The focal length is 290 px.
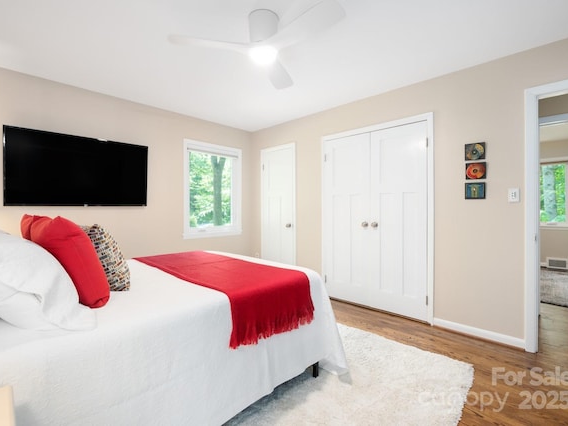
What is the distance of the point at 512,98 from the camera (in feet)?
8.24

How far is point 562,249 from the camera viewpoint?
18.3 ft

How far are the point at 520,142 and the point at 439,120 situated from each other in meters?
0.69

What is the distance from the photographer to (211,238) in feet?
13.9

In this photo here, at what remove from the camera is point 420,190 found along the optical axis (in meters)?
3.03

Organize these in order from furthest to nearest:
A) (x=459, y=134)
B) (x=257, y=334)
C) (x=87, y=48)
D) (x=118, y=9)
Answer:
(x=459, y=134) > (x=87, y=48) > (x=118, y=9) > (x=257, y=334)

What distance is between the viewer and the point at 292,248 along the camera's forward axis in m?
4.24

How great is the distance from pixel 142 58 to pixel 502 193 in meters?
3.30

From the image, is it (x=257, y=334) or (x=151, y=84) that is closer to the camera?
(x=257, y=334)

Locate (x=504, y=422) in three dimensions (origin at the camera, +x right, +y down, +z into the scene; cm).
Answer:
(119, 113, 161)

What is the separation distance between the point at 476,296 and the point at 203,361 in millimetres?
2533

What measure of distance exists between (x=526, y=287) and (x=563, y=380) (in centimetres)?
68

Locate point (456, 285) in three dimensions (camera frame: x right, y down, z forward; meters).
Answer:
(1.64, 0.69, 2.82)

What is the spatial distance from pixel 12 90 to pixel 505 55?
14.4 ft

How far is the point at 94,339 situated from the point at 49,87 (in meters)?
2.92

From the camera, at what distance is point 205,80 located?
113 inches

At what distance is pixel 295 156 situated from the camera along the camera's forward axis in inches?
163

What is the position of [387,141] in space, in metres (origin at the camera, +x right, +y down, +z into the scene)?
(1.14, -0.79, 3.26)

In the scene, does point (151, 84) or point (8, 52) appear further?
point (151, 84)

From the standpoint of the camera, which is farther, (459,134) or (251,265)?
(459,134)

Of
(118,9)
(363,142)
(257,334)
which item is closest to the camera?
(257,334)

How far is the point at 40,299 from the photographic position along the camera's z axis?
3.44 ft

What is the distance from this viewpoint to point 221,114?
12.8 feet
